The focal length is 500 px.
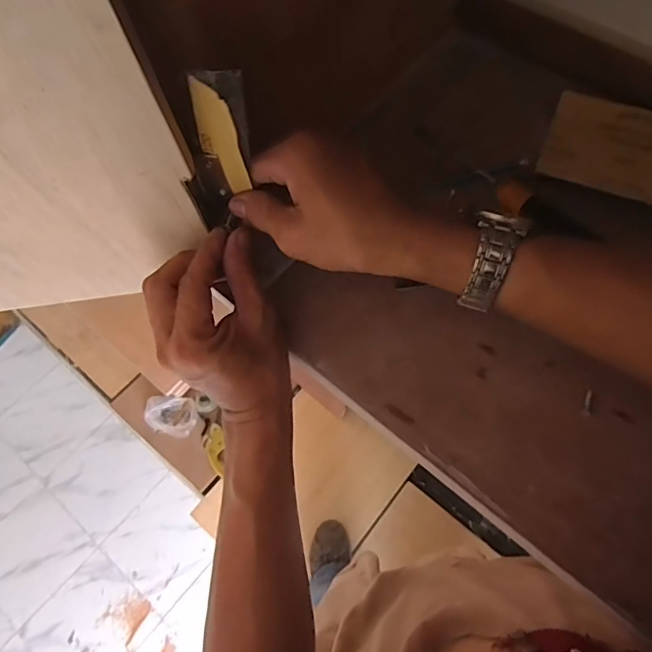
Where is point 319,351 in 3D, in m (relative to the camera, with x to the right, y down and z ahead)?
(-0.005, 0.019, 0.366)

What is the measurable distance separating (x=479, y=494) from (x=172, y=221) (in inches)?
10.52

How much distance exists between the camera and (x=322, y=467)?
4.089 feet

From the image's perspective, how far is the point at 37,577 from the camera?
1686mm

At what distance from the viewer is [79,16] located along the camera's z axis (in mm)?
206

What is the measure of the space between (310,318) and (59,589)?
5.958 ft

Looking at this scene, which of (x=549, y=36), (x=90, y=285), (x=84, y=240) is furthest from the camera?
(x=549, y=36)

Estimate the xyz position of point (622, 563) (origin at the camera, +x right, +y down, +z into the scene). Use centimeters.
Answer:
(18.0, 14.4, 30.3)

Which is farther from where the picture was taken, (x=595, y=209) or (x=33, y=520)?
(x=33, y=520)

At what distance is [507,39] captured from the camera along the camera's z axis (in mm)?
479

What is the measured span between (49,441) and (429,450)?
1951 millimetres

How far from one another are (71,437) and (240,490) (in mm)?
1822

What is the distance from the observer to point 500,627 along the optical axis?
31.8cm

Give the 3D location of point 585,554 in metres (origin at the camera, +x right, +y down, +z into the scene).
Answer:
(0.158, 0.139, 0.304)

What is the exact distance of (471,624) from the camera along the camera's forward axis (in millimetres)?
332

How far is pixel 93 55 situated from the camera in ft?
0.727

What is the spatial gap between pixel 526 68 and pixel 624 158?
0.129 m

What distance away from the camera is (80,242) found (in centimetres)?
33.6

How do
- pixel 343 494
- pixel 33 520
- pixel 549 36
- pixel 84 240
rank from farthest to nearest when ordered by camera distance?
pixel 33 520
pixel 343 494
pixel 549 36
pixel 84 240

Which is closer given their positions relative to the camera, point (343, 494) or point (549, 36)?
point (549, 36)

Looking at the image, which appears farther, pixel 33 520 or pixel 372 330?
pixel 33 520

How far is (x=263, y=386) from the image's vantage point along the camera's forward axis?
340 mm

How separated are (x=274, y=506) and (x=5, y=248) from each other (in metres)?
0.251
